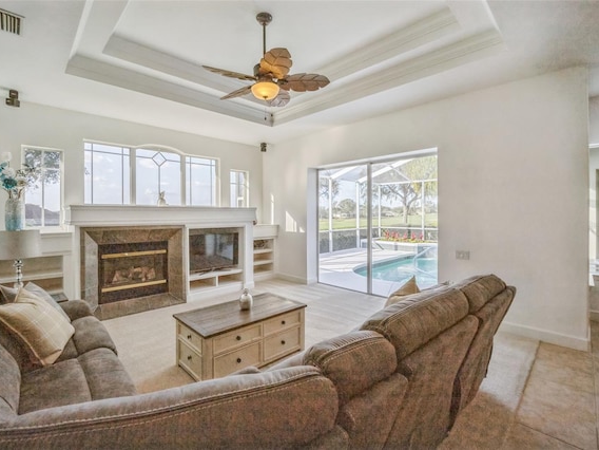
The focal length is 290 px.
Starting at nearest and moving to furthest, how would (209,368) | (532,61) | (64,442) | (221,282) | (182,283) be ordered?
(64,442) < (209,368) < (532,61) < (182,283) < (221,282)

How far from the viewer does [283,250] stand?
6.08 meters

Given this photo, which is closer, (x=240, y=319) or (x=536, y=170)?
(x=240, y=319)

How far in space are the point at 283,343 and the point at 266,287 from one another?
2.72m

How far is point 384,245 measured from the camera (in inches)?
190

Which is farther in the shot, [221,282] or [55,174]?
[221,282]

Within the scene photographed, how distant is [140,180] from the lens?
15.5ft

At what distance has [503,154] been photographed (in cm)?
343

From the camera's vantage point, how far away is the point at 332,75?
11.9 feet

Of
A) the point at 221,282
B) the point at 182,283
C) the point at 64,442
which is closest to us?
the point at 64,442

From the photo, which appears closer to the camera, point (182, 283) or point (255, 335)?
point (255, 335)

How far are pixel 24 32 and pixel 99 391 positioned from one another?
296 centimetres

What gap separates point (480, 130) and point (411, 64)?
1.19m

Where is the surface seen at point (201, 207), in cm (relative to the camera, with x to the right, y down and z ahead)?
(-163, -29, 469)

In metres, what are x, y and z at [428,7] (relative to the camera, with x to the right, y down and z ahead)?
(1.13, -1.92, 2.58)

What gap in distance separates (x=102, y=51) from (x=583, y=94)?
193 inches

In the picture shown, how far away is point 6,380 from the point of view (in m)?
1.34

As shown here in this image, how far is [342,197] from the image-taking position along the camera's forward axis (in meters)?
5.49

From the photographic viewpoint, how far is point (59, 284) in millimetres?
3851

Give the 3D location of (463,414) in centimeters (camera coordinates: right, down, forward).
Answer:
(112, 129, 200)

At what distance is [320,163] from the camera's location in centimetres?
538

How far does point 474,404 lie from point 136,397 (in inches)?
93.2

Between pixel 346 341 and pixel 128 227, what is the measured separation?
405 cm
